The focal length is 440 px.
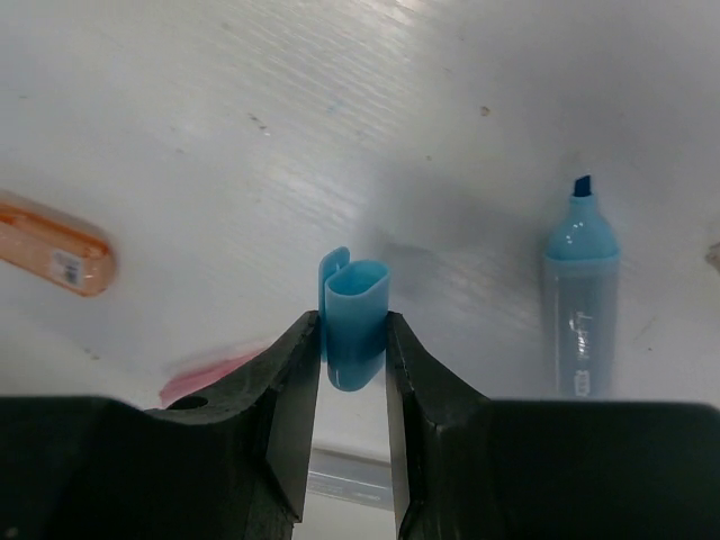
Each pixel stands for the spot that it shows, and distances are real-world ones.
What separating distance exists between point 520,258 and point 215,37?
12.8 centimetres

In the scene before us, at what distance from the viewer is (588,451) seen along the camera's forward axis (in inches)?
1.22

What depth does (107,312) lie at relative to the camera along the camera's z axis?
0.212 metres

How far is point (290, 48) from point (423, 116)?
0.157ft

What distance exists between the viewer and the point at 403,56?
0.136m

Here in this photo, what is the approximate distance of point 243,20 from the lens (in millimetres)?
140

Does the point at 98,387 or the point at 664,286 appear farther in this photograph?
the point at 98,387

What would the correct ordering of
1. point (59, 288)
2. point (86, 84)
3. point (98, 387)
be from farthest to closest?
point (98, 387) > point (59, 288) > point (86, 84)

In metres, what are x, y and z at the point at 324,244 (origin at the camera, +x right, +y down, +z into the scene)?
(-0.018, -0.009, 0.172)

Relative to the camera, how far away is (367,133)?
0.149 m

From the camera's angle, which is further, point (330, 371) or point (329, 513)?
point (329, 513)

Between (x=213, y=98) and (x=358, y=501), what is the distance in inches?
8.32

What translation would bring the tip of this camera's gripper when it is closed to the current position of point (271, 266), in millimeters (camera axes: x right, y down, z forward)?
(-34, -19, 32)

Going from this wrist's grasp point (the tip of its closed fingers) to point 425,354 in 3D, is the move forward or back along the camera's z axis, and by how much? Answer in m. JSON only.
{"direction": "back", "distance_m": 0.045}

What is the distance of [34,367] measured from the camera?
0.244 m

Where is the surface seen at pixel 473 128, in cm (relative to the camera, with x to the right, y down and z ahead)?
(3.3, -4.4, 14.2)

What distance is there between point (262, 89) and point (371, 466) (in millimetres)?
183

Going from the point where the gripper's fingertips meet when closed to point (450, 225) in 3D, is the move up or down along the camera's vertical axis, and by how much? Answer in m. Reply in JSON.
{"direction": "up", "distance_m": 0.034}

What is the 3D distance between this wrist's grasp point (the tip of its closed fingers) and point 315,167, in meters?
0.057

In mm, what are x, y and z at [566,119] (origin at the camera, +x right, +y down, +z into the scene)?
(61, -45, 135)

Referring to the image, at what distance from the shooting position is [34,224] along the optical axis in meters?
0.186

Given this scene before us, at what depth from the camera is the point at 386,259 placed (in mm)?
169

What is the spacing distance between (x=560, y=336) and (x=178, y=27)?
169mm

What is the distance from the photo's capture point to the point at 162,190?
0.174 m

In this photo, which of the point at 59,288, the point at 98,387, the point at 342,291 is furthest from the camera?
the point at 98,387

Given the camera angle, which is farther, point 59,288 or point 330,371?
point 59,288

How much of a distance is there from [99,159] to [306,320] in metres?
0.112
